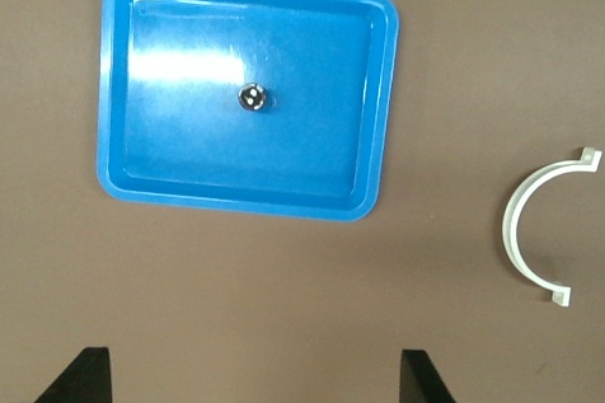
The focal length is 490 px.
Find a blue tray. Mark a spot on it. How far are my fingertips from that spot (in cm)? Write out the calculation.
Where the fingertips would meet: at (255, 377), depth: about 16.4 cm
Blue tray: at (201, 48), depth: about 58.1 cm
Forward = object depth - fingertip depth = 58.1 - 16.4 = 41.7 cm
Right of the fingertips: about -9.0 cm
Down from the fingertips: about -23.0 cm
Straight-line distance = sqrt(forward^2 + right^2 + down^2) = sqrt(41.7^2 + (-9.0)^2 + (-23.0)^2) = 48.5 cm
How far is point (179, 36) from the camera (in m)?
0.578
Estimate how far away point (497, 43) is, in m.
0.582
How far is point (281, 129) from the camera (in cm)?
59.8
